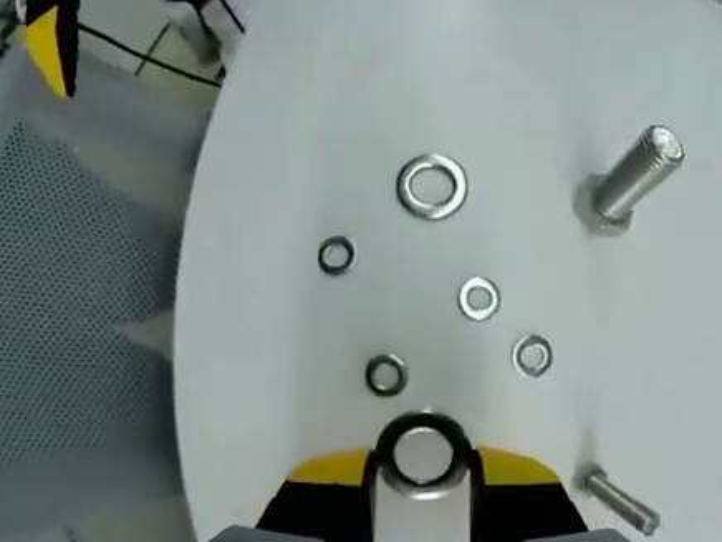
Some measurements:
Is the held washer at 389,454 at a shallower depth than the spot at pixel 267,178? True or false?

True.

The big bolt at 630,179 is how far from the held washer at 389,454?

0.15 metres.

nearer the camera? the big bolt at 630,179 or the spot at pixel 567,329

The big bolt at 630,179.

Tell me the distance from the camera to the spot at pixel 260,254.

0.18 metres.

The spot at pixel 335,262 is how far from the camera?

0.17 metres.

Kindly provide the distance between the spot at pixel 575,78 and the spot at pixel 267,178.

0.20 metres.

